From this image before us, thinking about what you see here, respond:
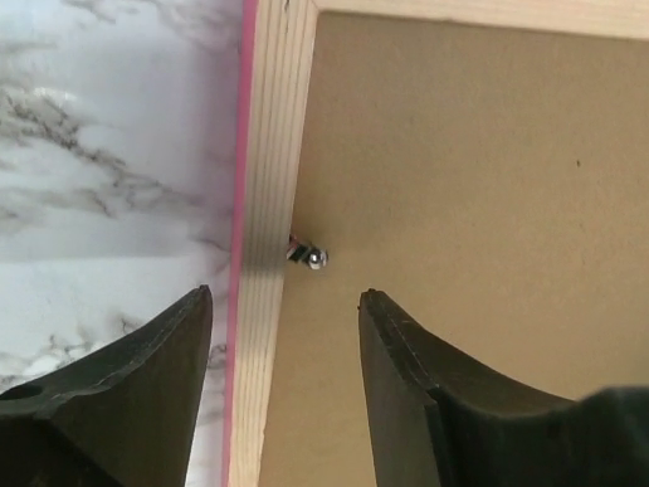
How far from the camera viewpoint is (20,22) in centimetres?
11.0

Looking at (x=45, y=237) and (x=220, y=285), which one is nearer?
(x=45, y=237)

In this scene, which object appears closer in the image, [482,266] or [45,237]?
[45,237]

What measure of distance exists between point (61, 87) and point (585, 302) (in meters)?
0.225

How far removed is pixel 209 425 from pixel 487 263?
14.2 cm

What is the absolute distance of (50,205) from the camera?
0.139 metres

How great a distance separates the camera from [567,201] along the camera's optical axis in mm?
187

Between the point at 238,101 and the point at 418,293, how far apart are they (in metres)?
0.104

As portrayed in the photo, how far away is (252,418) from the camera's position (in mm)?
206

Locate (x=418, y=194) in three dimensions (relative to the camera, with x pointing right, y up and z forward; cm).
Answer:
(3.2, 1.7, 16.8)

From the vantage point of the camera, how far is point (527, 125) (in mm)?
163

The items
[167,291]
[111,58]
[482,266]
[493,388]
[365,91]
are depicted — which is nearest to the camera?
[493,388]

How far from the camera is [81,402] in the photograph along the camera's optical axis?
65 mm

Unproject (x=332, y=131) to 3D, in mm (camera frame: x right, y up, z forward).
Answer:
(2, 33, 144)

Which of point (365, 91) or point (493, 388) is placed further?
point (365, 91)

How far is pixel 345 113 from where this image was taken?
0.142 m

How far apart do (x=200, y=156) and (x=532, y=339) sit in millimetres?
175

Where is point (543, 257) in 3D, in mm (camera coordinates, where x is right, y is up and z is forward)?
(89, -6, 202)

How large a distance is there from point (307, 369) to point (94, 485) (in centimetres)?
14.4

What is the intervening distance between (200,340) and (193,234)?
0.043 meters

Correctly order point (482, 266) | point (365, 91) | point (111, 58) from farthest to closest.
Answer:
point (482, 266)
point (365, 91)
point (111, 58)

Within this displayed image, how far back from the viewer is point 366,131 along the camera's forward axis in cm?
14.8

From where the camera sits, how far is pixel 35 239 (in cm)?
14.4
